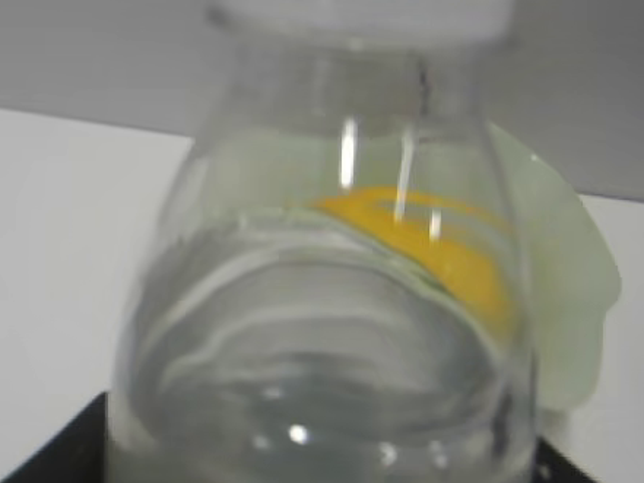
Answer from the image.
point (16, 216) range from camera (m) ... 0.371
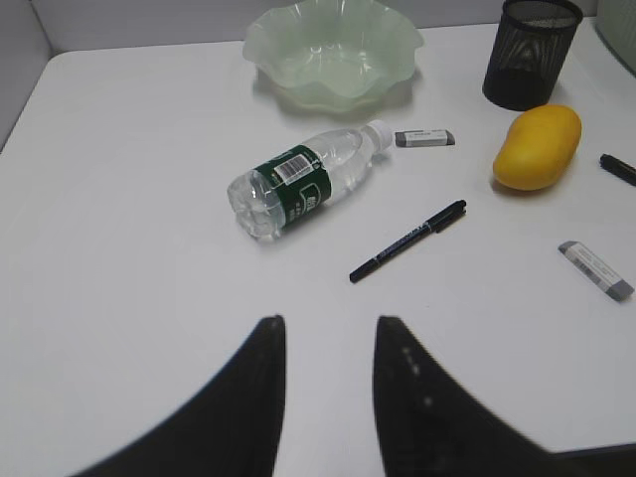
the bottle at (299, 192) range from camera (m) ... 0.421
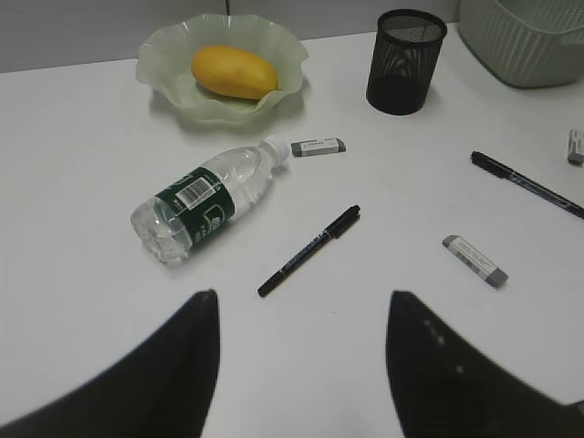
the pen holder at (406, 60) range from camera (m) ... 0.511
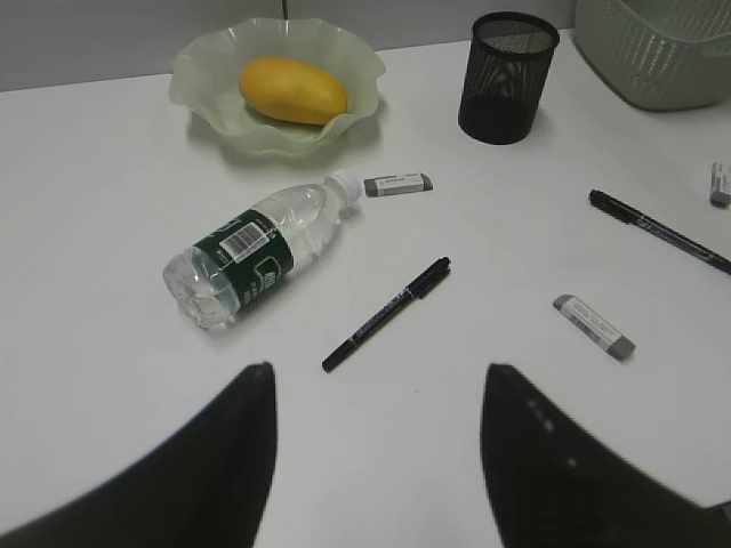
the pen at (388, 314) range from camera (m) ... 0.423
